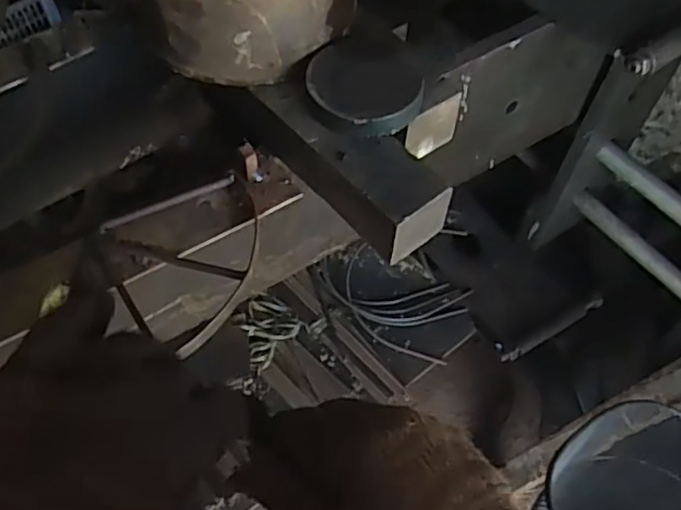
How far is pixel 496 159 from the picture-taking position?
2.346ft

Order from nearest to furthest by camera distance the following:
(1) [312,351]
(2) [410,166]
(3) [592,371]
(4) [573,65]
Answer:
(2) [410,166] < (4) [573,65] < (1) [312,351] < (3) [592,371]

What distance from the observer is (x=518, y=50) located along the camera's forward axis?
0.58m

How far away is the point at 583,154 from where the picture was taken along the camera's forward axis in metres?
0.78

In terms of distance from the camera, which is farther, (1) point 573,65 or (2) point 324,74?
(1) point 573,65

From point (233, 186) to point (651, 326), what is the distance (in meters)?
0.93

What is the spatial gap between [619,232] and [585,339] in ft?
1.26

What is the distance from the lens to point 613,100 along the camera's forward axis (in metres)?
0.71

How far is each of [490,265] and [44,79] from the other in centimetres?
76.3

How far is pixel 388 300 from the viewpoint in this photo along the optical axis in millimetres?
1083

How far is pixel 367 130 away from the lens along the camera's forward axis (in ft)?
1.44

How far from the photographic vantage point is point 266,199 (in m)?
0.46

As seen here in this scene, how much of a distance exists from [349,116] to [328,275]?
0.66 m

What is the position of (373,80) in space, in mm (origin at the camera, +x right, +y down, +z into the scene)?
(23, -120, 451)

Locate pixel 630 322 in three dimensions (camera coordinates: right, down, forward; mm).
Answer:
(489, 115, 1132)

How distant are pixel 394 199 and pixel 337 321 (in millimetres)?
628

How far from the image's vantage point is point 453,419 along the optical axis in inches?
52.95

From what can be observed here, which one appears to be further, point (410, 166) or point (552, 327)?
point (552, 327)

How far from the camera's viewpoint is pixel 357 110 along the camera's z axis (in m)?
0.43

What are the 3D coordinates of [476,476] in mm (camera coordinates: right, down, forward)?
(61, 99, 297)

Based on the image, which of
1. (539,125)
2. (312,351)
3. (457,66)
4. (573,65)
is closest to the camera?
(457,66)

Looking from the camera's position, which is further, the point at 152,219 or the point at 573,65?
the point at 573,65

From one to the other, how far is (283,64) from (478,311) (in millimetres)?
691
